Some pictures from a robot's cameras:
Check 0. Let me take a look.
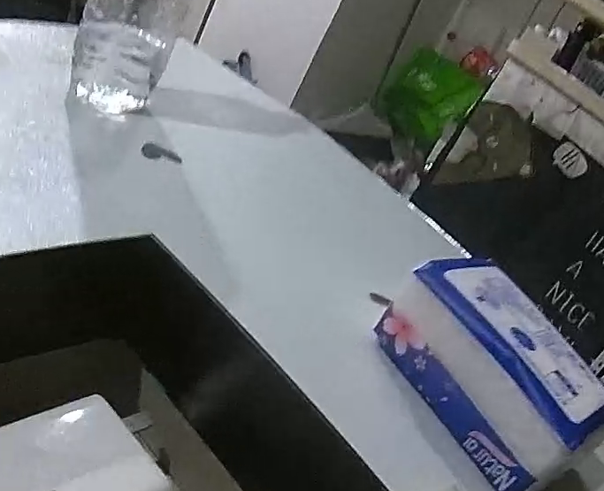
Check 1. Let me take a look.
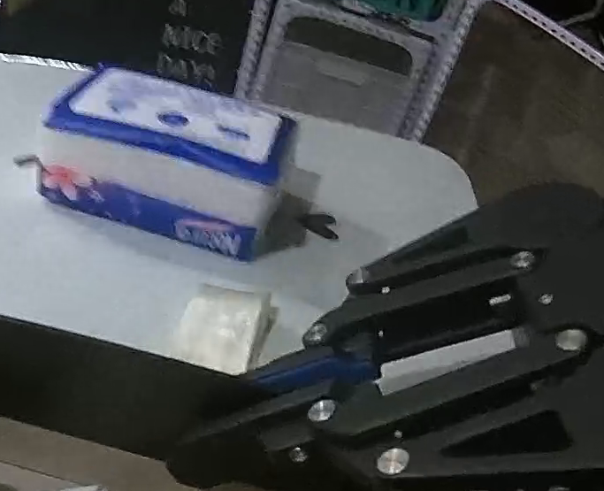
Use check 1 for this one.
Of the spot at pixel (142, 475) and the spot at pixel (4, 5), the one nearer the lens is the spot at pixel (142, 475).
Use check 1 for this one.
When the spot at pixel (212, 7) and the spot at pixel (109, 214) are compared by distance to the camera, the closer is the spot at pixel (109, 214).
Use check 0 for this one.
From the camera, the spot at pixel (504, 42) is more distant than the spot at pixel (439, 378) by 62.9 inches.
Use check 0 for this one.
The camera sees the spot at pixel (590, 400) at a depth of 11.9 inches.
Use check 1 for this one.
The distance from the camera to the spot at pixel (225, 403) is 6.9 inches.
